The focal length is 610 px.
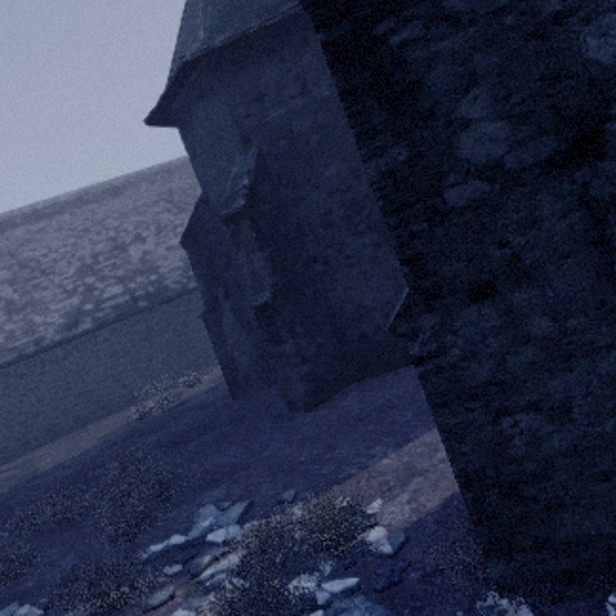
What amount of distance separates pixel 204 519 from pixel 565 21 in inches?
275

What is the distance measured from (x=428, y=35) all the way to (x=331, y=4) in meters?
0.74

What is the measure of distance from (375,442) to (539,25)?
625 cm

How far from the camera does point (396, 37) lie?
4.37 m

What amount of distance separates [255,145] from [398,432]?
20.6ft

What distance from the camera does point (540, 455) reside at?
15.7 ft

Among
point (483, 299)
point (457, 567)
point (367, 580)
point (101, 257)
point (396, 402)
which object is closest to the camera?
point (483, 299)

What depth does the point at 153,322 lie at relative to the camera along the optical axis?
71.3 feet

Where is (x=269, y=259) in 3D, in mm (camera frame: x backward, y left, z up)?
(-11806, 819, 982)

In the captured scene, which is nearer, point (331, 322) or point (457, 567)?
point (457, 567)

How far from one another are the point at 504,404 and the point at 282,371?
7533mm

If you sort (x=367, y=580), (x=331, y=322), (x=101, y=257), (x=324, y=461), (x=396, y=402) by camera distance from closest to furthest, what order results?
(x=367, y=580)
(x=324, y=461)
(x=396, y=402)
(x=331, y=322)
(x=101, y=257)

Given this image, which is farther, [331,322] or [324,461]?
[331,322]

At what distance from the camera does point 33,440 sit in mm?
19550

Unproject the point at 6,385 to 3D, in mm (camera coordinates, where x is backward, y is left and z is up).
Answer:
(-19231, 10015, -2537)

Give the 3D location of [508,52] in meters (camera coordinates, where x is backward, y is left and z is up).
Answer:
(-4.31, -1.36, 1.79)

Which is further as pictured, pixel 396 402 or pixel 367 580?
pixel 396 402

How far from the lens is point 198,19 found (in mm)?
12253

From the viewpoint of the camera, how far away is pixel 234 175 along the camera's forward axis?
12239mm

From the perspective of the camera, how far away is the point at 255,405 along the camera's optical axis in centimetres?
1381

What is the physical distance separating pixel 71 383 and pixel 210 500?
1294 cm

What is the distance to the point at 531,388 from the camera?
4703 mm

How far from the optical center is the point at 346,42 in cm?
442
